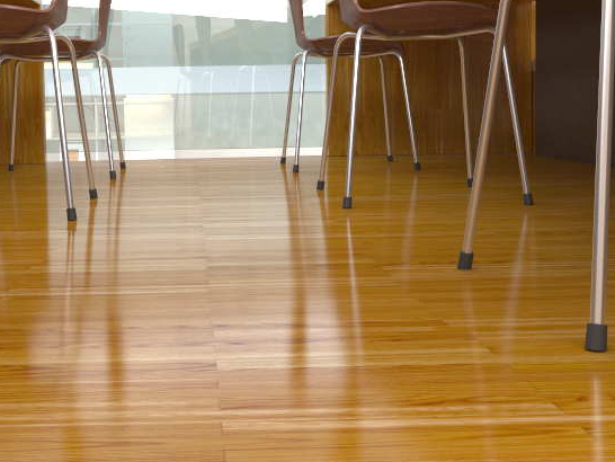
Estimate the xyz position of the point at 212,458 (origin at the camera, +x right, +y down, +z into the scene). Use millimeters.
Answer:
(-59, 138, 620)

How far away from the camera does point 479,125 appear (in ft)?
12.4

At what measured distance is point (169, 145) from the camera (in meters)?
3.66

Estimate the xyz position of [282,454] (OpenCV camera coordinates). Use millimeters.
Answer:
(-16, 137, 628)

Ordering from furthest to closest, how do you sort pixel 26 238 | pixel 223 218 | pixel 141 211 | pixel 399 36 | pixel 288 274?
1. pixel 399 36
2. pixel 141 211
3. pixel 223 218
4. pixel 26 238
5. pixel 288 274

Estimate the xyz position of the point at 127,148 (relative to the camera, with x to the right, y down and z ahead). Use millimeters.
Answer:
(-661, -304, 3631)

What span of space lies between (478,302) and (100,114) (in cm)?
272

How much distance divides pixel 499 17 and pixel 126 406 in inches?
27.9

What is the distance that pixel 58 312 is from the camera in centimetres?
103

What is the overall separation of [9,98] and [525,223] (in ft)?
7.33

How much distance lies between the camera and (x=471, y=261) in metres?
1.28

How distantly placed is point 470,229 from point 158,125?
8.25 feet

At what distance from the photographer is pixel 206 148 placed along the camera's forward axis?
3.69 meters

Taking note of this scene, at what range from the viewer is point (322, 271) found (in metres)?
1.28

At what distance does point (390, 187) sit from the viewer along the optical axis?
2428 millimetres

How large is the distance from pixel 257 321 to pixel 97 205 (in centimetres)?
115

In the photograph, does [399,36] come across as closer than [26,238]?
No

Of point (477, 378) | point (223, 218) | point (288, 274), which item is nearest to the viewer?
point (477, 378)

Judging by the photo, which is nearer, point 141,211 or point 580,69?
point 141,211

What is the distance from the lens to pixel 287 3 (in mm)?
3677

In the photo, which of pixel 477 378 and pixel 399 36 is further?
pixel 399 36

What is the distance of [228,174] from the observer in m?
2.91

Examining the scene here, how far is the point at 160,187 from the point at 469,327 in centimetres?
161
